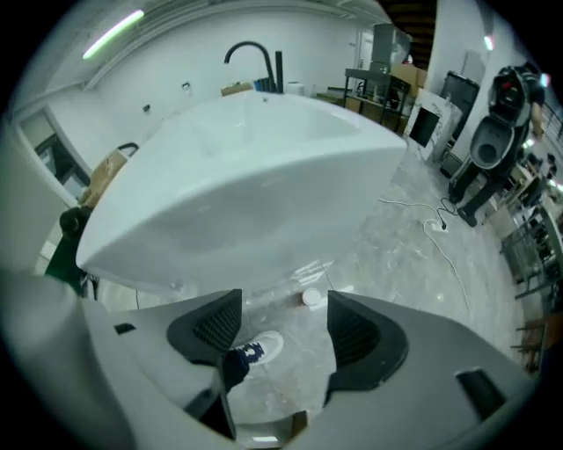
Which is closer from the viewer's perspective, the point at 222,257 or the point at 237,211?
the point at 237,211

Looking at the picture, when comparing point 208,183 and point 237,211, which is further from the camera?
point 237,211

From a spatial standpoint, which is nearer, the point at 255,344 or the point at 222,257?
the point at 222,257

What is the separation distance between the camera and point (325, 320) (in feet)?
1.616

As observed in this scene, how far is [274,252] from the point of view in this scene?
288 millimetres

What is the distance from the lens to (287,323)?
501 millimetres

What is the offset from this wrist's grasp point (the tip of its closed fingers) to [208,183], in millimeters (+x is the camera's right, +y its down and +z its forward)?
(-69, -97, 14)

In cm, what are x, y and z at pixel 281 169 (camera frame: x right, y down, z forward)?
(-0.3, -5.8, 12.8)

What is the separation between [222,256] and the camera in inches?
8.74

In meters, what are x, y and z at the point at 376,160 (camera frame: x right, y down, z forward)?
(0.133, -0.096, 0.156)

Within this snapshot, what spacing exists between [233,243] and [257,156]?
5.32 inches

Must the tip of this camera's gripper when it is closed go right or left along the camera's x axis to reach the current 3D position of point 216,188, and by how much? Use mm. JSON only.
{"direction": "left", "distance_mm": 59}

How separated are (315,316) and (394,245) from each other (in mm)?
586

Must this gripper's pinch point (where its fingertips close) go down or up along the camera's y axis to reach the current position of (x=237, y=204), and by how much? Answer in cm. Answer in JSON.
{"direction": "up", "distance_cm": 7.8}

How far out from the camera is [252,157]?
0.136 metres

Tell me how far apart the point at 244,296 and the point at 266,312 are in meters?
0.124

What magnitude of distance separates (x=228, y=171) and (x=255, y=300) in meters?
0.596

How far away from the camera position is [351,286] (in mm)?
557

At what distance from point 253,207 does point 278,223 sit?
0.056 metres

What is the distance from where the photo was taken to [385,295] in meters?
0.507

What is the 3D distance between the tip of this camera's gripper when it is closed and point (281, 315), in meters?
0.534

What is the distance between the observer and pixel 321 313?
511 millimetres

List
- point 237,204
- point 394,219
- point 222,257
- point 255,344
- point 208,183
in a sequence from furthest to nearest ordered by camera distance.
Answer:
point 394,219 → point 255,344 → point 222,257 → point 237,204 → point 208,183

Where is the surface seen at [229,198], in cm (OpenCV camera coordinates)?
(-5.7, -3.0, 13.2)

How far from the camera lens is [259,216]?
6.80 inches

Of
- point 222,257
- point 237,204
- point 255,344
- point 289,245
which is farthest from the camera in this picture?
point 255,344

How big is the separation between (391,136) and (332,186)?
0.477ft
